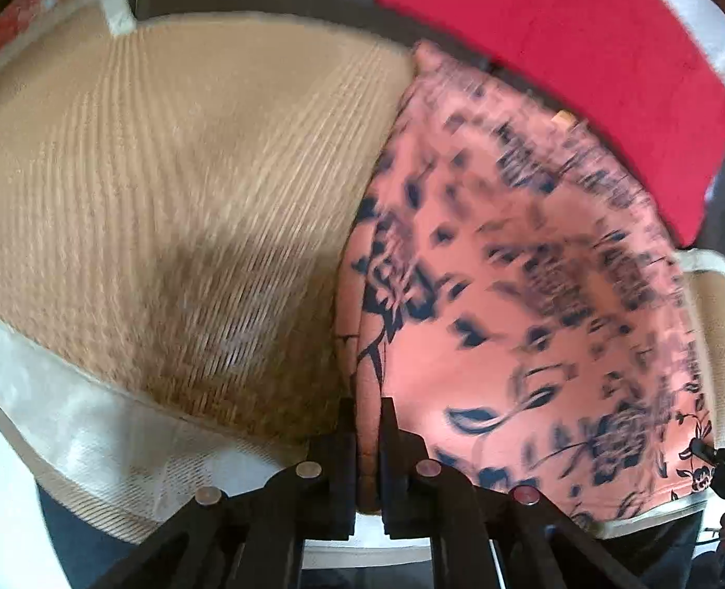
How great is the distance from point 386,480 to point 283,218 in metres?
0.126

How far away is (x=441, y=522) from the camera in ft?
0.175

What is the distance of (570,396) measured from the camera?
16.2 centimetres

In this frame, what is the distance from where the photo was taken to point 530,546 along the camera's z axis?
0.139ft

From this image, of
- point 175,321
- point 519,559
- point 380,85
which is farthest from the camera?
point 380,85

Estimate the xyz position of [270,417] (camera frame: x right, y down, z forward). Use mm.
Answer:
(-36, 47, 114)

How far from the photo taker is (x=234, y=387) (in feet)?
0.374

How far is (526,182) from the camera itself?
0.245 meters

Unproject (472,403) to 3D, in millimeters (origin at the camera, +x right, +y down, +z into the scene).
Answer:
(54, 53, 143)

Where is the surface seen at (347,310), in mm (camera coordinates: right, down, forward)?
(-6, 6, 122)

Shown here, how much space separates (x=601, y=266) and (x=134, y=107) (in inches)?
15.70

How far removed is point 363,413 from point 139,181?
0.162 meters

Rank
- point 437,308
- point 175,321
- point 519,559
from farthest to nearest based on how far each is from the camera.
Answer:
point 437,308 > point 175,321 > point 519,559

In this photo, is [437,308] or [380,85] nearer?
[437,308]

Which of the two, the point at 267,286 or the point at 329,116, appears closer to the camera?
the point at 267,286

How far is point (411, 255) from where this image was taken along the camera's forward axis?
0.542 feet

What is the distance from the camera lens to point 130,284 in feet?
0.377

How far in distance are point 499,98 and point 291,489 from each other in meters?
0.383

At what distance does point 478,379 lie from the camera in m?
0.150

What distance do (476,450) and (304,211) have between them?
0.146 meters

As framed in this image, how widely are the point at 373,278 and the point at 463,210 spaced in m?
0.109

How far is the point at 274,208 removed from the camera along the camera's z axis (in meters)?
0.154
